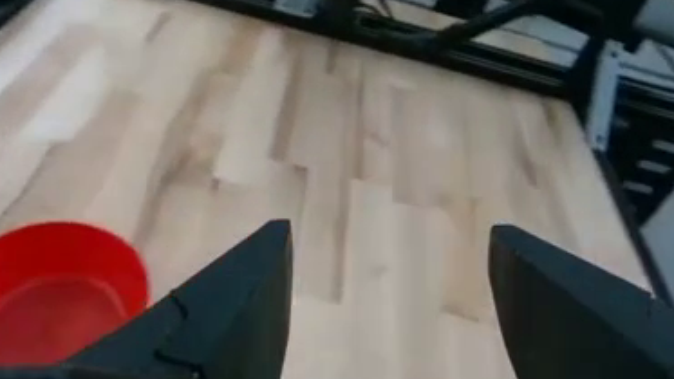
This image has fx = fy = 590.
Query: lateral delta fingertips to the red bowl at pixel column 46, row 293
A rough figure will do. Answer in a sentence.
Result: With respect to the gripper tips, the lateral displacement of the red bowl at pixel column 46, row 293 is 21 centimetres to the left.
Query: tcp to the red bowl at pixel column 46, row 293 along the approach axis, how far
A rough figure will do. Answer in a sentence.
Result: The forward distance from the fingertips along the tool axis to the red bowl at pixel column 46, row 293 is 24 centimetres.
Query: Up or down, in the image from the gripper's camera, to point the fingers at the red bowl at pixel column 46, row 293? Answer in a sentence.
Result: In image space, the end effector points at the red bowl at pixel column 46, row 293 after moving down.
